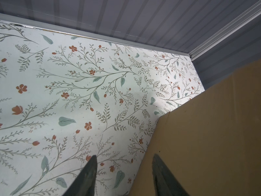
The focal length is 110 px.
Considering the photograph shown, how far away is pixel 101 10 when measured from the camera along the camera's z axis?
31.1cm

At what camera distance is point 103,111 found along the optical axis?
269mm

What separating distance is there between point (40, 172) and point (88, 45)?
29.1 centimetres

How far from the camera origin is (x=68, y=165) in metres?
0.199

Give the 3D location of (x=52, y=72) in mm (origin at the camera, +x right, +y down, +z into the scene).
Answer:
(-175, -54, 238)

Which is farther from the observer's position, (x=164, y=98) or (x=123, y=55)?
(x=164, y=98)

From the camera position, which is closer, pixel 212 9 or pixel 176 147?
pixel 176 147

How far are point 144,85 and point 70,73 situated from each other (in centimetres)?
22.2

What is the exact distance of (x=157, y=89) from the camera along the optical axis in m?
0.400

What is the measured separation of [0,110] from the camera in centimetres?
17.4

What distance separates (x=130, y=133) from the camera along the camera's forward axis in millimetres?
288

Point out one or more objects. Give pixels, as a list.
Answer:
- cardboard (213, 135)

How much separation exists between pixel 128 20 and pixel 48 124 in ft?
1.193

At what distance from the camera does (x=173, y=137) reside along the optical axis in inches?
8.83

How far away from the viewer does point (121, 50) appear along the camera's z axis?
0.374 meters

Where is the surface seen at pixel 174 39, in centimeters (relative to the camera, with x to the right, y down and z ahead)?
(20.4, -25.8, 52.8)

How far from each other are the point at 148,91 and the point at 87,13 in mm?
282

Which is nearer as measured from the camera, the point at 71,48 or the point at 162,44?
the point at 71,48
